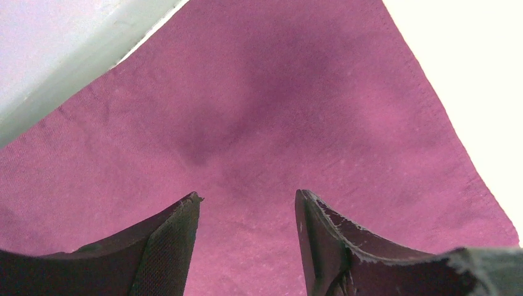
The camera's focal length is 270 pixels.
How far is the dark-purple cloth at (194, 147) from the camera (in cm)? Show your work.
Actual size ≈ 30.3 cm
Edges: (5, 147), (463, 147)
Size in pixels = 463 − 5 = 458 px
Depth = focal length × actual size / size in pixels = 270 × 30.3 / 458 = 17.9 cm
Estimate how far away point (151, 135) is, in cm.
16.9
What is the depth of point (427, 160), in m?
0.19
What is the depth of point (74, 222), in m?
0.18
